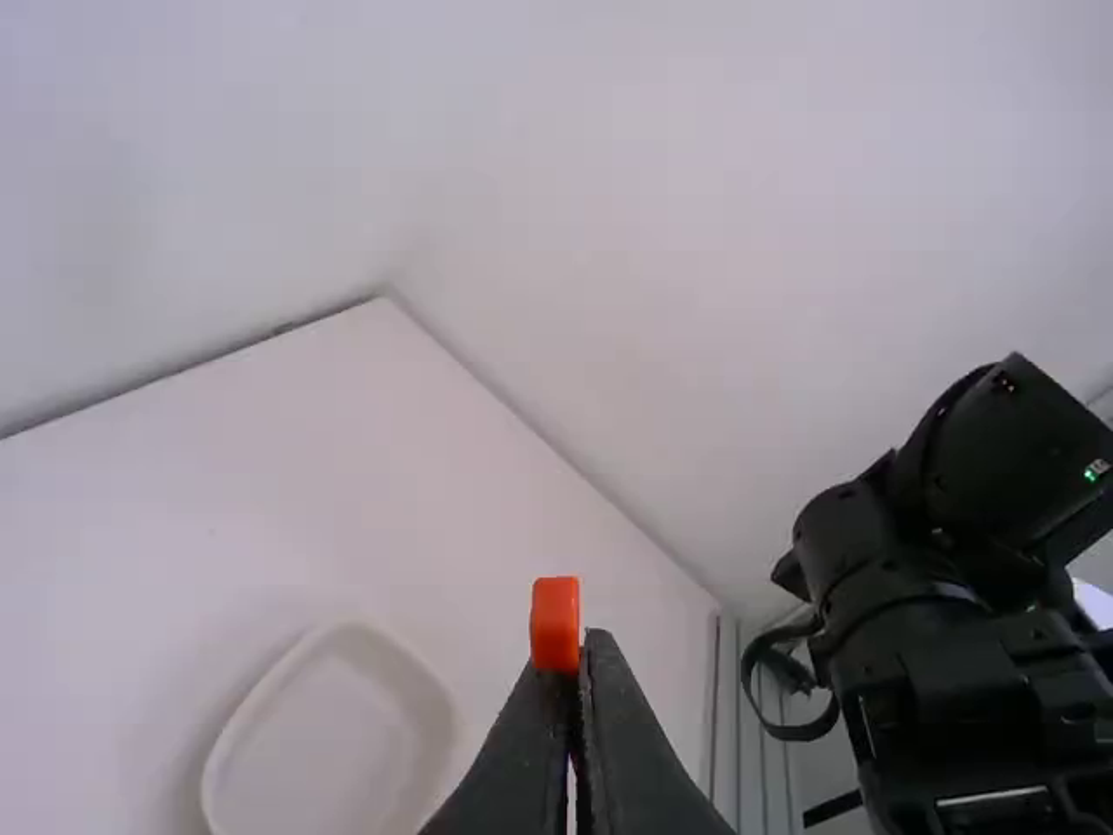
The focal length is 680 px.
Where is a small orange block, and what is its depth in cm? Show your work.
Pixel: (553, 616)
Edges: (554, 578), (554, 670)
Apparent size = 670 − 578 = 92 px
Actual size ≈ 1.2 cm
Depth = focal length × actual size / apparent size = 680 × 1.2 / 92 = 8.9 cm
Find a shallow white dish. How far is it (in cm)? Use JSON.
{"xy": [334, 748], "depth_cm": 47.9}
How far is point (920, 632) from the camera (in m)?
0.218
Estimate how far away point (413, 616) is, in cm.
61.6
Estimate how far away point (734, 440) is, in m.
0.961
